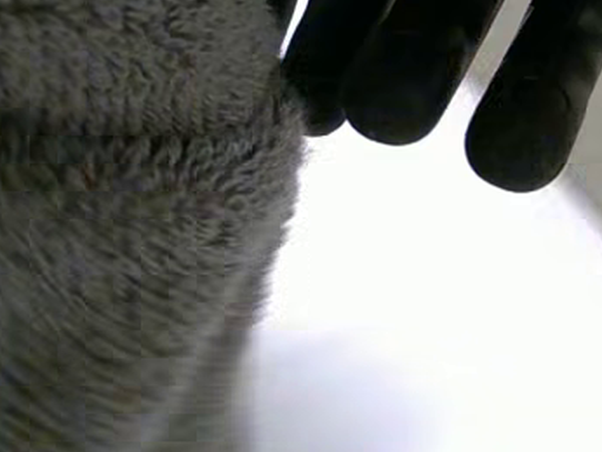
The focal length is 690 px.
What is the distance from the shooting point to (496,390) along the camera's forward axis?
1.386 ft

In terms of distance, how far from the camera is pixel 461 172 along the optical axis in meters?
0.585

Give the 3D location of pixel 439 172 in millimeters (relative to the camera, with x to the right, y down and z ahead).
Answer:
(114, -44, 566)

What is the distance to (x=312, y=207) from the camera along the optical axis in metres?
0.454

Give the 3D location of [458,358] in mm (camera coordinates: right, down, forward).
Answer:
(97, 81, 426)

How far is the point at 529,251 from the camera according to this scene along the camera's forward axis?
55.6 cm

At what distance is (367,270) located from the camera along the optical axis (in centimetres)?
44.1

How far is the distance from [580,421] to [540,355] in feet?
0.158

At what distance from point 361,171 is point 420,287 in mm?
104

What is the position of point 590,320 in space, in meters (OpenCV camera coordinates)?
(0.222, 0.072, 0.528)

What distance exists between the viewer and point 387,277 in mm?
444

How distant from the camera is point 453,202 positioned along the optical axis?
545 millimetres

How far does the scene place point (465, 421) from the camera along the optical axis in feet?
1.284

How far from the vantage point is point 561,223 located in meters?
0.621
